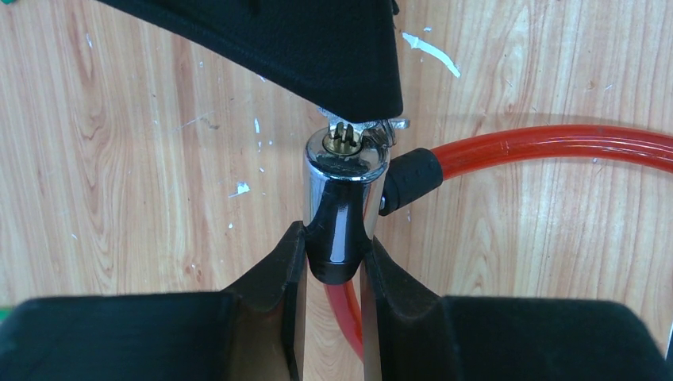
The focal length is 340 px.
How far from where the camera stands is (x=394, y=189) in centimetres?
11.8

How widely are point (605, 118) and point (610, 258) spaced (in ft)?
0.203

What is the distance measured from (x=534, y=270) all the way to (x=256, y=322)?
0.158m

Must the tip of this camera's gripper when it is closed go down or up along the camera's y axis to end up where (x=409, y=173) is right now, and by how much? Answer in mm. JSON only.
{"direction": "up", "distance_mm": 26}

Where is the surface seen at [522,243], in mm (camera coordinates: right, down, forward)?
(87, 24, 164)

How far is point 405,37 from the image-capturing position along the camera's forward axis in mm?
165

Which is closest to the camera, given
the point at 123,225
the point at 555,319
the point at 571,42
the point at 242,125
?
the point at 555,319

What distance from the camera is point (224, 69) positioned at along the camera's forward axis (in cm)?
20.6

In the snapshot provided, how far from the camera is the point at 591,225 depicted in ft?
0.499

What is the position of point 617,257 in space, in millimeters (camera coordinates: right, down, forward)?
(123, 28, 151)

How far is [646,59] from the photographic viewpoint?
13.4cm

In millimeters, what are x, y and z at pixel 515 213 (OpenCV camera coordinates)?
(82, 9, 163)

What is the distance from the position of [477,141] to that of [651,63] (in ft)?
0.244

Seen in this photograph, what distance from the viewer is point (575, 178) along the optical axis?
0.494 ft

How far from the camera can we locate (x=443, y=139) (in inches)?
6.62

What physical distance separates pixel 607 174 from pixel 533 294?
0.065 metres

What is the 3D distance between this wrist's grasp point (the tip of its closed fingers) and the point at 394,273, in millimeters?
56

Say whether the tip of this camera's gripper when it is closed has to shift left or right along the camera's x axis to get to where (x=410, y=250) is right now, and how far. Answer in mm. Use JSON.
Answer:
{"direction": "right", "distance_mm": 38}

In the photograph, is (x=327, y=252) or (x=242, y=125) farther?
(x=242, y=125)

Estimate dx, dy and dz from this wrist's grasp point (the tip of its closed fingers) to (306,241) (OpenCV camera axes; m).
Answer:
(-0.012, -0.002, -0.032)

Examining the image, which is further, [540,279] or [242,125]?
[242,125]

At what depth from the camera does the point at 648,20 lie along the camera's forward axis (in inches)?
5.17

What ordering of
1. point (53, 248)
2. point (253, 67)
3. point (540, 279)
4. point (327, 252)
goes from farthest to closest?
point (53, 248) → point (540, 279) → point (327, 252) → point (253, 67)

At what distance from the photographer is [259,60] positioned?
0.065 m

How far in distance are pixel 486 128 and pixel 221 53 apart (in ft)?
0.430

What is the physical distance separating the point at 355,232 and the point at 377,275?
0.017m

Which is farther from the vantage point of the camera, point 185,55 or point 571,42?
point 185,55
